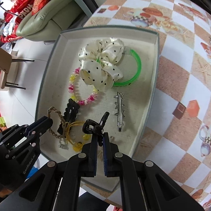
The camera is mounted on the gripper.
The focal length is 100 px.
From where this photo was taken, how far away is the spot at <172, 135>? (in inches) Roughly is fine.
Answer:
Roughly 5 inches.
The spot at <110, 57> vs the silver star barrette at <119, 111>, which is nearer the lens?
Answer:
The spot at <110, 57>, it seems.
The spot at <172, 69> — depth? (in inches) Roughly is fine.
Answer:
Around 6 inches.
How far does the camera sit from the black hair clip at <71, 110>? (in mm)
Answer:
Around 180 millimeters.
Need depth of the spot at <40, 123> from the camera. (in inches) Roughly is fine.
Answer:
It's about 6 inches away.
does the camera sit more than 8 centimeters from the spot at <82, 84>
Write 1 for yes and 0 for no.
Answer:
1
